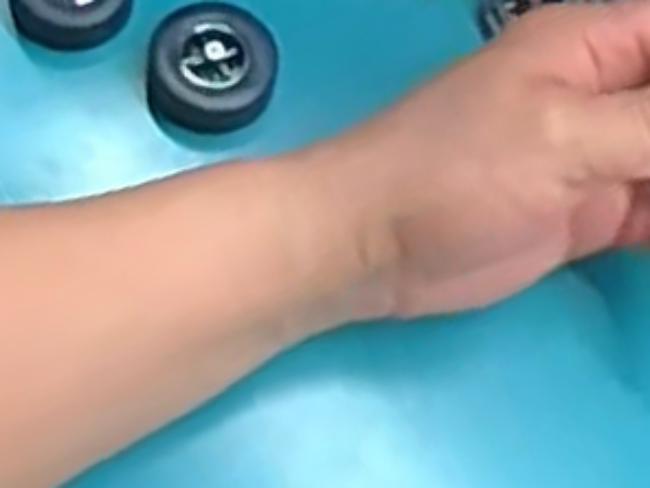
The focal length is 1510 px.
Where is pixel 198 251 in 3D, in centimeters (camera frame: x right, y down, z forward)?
(-3.1, 0.2, 37.7)

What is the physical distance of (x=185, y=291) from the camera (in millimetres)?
376

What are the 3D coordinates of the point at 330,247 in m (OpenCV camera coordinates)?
(0.001, 0.001, 0.379)

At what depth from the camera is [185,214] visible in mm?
380

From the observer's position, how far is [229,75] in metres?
0.44

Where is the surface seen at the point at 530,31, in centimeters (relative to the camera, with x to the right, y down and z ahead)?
(5.3, -5.5, 39.6)

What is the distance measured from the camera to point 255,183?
0.38 m

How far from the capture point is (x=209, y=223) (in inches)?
14.90

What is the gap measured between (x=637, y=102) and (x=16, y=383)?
0.557 ft

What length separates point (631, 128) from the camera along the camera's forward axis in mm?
381

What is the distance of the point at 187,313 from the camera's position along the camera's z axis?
1.234 ft

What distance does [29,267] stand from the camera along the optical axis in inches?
14.52

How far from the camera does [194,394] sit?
39.4 cm

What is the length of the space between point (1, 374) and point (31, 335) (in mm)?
12
